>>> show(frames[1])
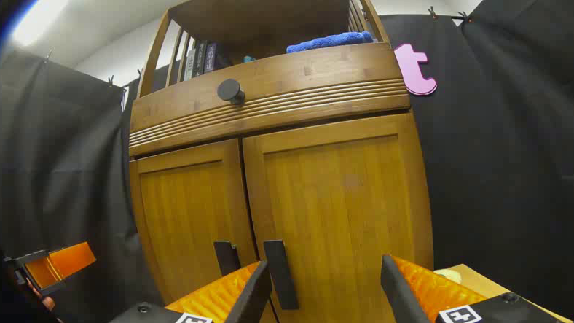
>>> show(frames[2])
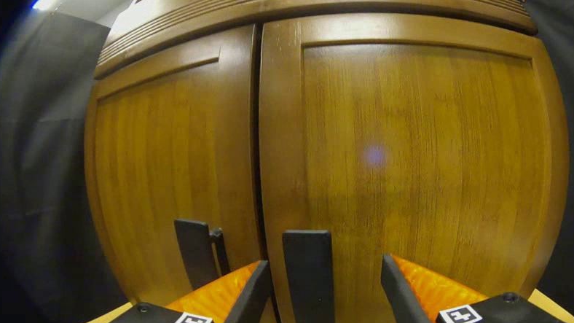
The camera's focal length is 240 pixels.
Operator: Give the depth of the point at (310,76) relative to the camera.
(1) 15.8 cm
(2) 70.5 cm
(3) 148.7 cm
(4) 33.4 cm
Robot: (1)
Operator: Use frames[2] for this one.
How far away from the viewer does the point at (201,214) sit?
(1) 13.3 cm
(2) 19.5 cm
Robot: (2)
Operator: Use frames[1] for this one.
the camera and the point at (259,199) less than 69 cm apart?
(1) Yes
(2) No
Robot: (1)
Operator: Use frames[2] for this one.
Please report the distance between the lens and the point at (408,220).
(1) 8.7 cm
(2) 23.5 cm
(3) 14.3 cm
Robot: (3)
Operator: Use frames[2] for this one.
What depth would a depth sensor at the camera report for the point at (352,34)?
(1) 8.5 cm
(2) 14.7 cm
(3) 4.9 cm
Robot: (2)
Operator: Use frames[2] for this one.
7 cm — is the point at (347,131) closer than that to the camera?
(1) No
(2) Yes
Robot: (1)
